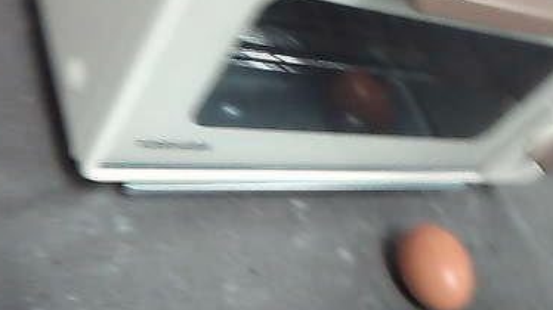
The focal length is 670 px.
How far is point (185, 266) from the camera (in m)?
0.366
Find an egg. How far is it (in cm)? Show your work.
Pixel: (435, 266)
Opposite edges: (403, 236), (468, 300)
Apparent size = sqrt((468 - 403)^2 + (300 - 236)^2) = 91 px
Actual size: about 5.7 cm
Depth = focal length * actual size / apparent size = 670 * 5.7 / 91 = 42.0 cm
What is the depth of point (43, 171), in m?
0.358
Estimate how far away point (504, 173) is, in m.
0.509
